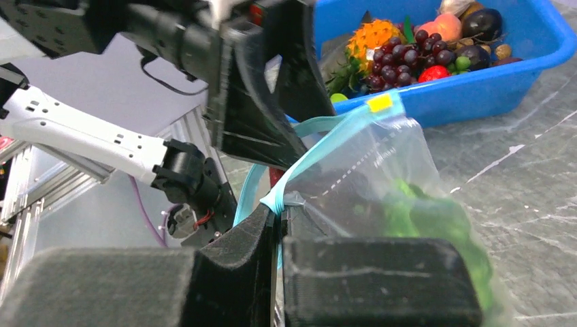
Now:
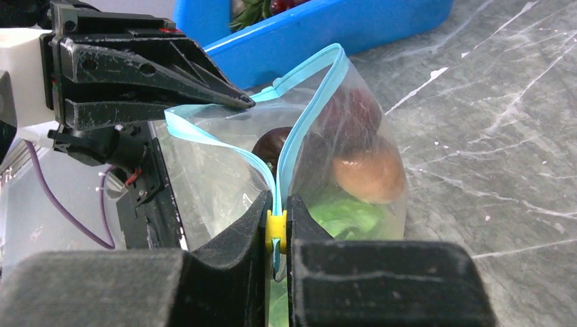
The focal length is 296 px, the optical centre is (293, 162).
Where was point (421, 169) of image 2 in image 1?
[516, 229]
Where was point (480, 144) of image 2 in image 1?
[568, 210]
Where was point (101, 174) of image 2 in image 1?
[164, 213]
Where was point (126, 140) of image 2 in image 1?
[208, 181]
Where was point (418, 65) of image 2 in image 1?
[496, 140]
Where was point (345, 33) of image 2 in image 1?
[438, 109]
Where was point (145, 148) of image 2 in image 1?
[220, 191]
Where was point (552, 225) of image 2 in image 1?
out of view
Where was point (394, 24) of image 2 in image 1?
[479, 106]
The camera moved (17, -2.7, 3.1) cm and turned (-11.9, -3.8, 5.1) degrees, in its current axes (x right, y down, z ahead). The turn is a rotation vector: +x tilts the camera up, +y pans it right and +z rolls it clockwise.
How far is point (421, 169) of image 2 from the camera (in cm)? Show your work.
Same point in image 1: (516, 229)
Lens distortion: small
Corrected for the turn = (516, 229) rotated by (11.9, 3.8, -5.1) degrees = (546, 147)
Disparity in x = 546 - 421 = 125 px
Pixels from centre = 546 - 293 = 253 px
Depth = (focal length × move right - pixels from centre × move ahead) / disparity = (296 × 17 - 253 × 3.1) / 125 = (5032 - 784.3) / 125 = 4247.7 / 125 = 34.0 cm
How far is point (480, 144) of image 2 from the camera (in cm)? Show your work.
Same point in image 1: (568, 210)
Lens distortion: small
Corrected for the turn = (568, 210) rotated by (11.9, 3.8, -5.1) degrees = (607, 122)
Disparity in x = 607 - 480 = 127 px
Pixels from centre = 607 - 293 = 314 px
Depth = (focal length × move right - pixels from centre × move ahead) / disparity = (296 × 17 - 314 × 3.1) / 127 = (5032 - 973.4) / 127 = 4058.6 / 127 = 32.0 cm
